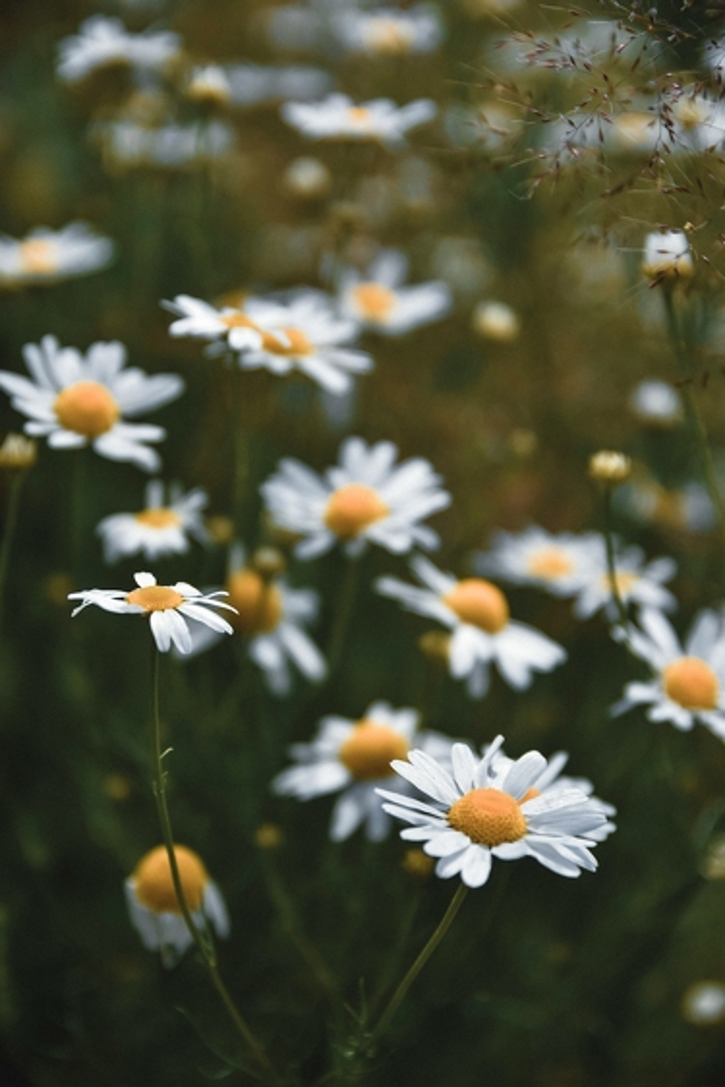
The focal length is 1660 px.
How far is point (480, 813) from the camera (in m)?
0.29
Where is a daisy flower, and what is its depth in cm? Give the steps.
Location: (492, 815)
Opposite edges: (379, 792), (592, 838)
Apparent size = √((592 − 379)² + (838 − 792)²) = 218 px
Actual size ≈ 3.8 cm
Distance from the camera = focal length × actual size ÷ apparent size = 1660 × 3.8 ÷ 218 = 28.9 cm
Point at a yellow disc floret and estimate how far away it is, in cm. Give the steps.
Location: (488, 817)
Opposite edges: (451, 809), (524, 824)
Apparent size = √((524 − 451)² + (824 − 809)²) = 75 px
Actual size ≈ 1.3 cm
Distance from the camera = focal length × actual size ÷ apparent size = 1660 × 1.3 ÷ 75 = 28.8 cm
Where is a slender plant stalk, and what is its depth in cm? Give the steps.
Location: (178, 884)
Opposite edges: (155, 648), (267, 1078)
Apparent size = √((267 − 155)² + (1078 − 648)²) = 444 px
Actual size ≈ 8.3 cm
Distance from the camera = focal length × actual size ÷ apparent size = 1660 × 8.3 ÷ 444 = 31.0 cm
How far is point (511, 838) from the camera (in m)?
0.29
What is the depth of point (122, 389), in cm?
39.8
